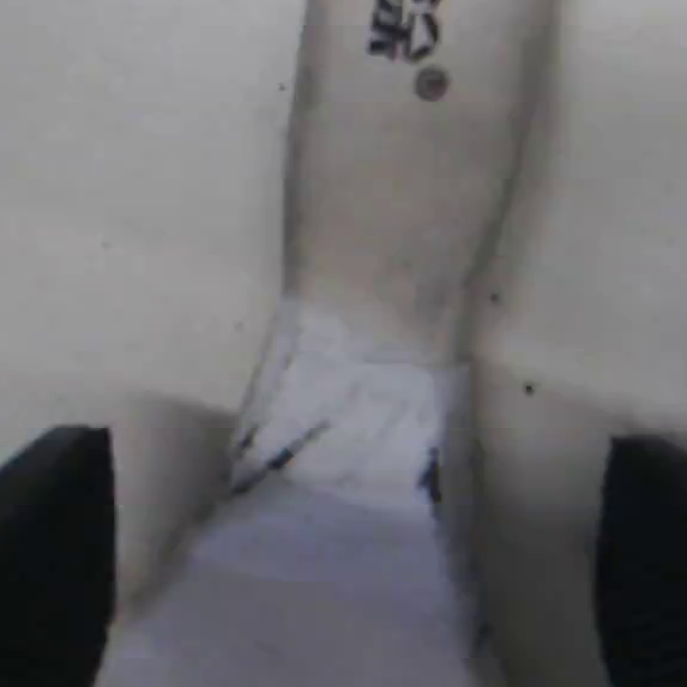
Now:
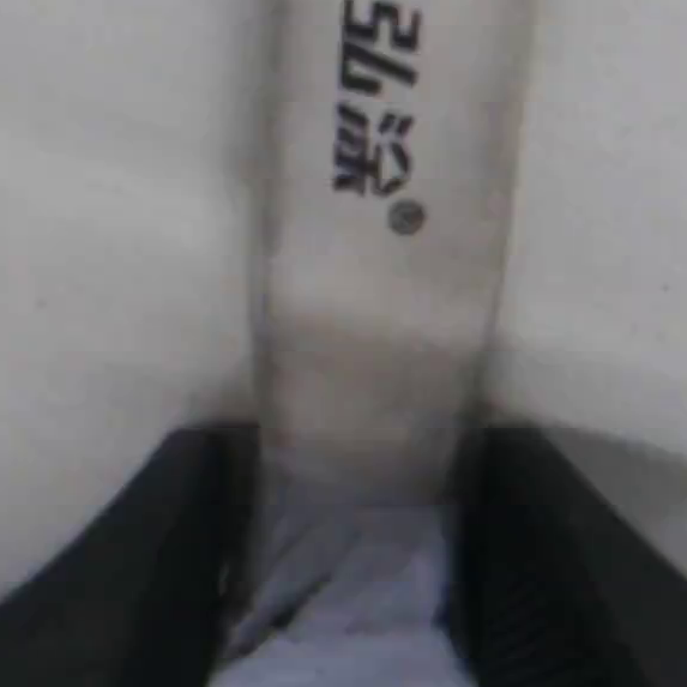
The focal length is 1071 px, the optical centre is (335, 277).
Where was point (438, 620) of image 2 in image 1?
on the gripper
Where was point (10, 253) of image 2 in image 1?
[152, 212]
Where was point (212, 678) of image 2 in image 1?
on the gripper
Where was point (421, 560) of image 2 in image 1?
on the gripper
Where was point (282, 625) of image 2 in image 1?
on the gripper
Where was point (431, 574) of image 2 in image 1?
on the gripper
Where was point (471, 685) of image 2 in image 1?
on the gripper
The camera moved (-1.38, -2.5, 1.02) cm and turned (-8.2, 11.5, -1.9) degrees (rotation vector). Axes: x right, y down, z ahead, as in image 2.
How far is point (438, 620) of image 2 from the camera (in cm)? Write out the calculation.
Match in image 1: it moves with the camera, so can't triangulate
Depth by eye: about 7.8 cm
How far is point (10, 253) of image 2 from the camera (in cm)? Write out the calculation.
Match in image 1: (152, 212)
Lens distortion: small
Corrected for the turn = (152, 212) rotated by (8.2, -11.5, 1.9) degrees = (-82, 37)
Disparity in y = 37 - 253 = -216 px
Pixels from centre = 37 - 277 = -240 px
Depth = (focal length * move down - pixels from centre * move ahead) / disparity = (1071 * (-2.5) - (-240) * 1.02) / (-216) = (-2677.5 - (-244.8)) / (-216) = -2432.7 / (-216) = 11.3 cm
